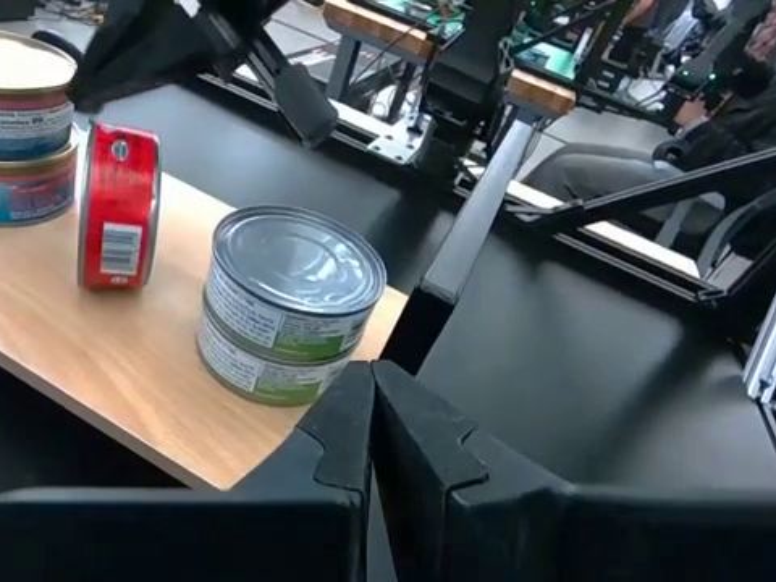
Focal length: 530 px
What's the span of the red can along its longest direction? about 3.1 inches
